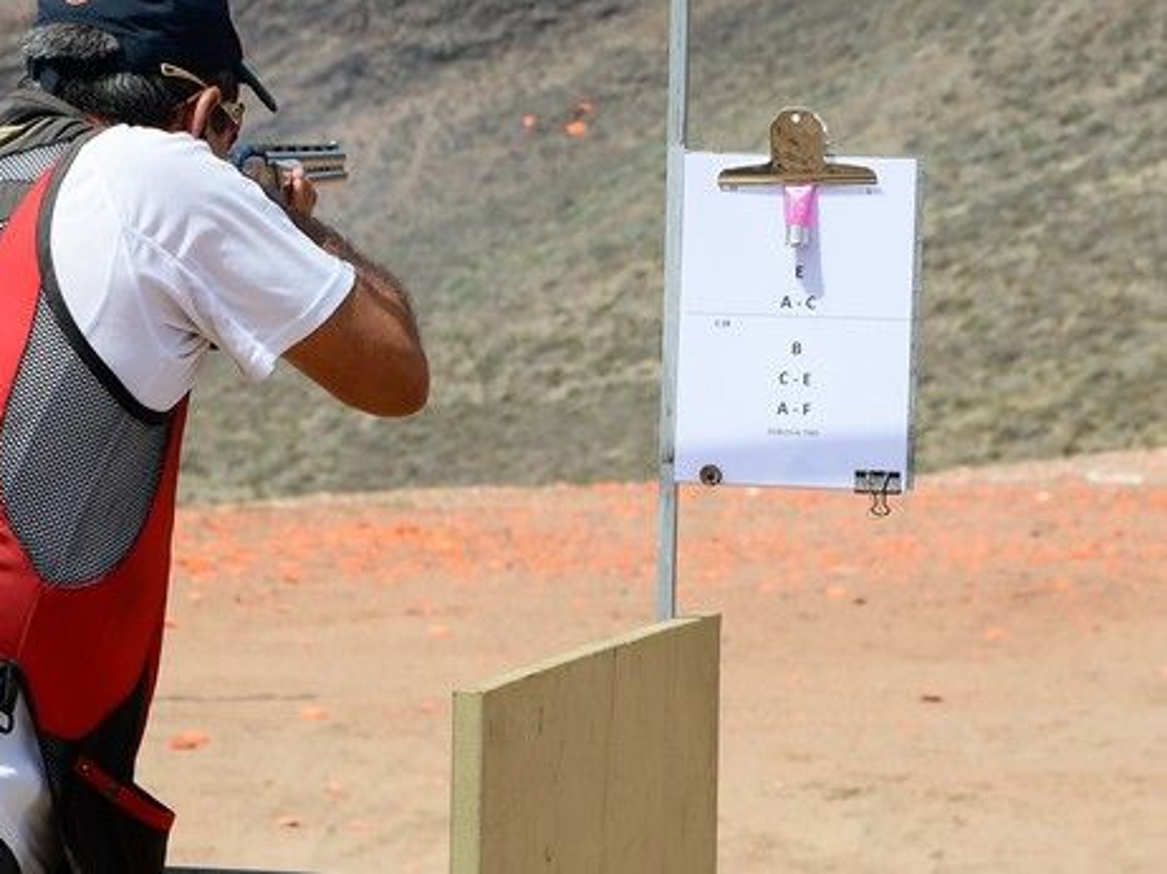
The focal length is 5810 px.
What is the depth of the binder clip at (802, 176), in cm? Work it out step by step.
Edges: (786, 245), (866, 165)
Actual size: about 17.2 cm
Size in the image = sqrt((866 - 786)^2 + (245 - 165)^2) = 113 px
Depth = focal length * actual size / size in the image = 5810 * 17.2 / 113 = 884.4 cm
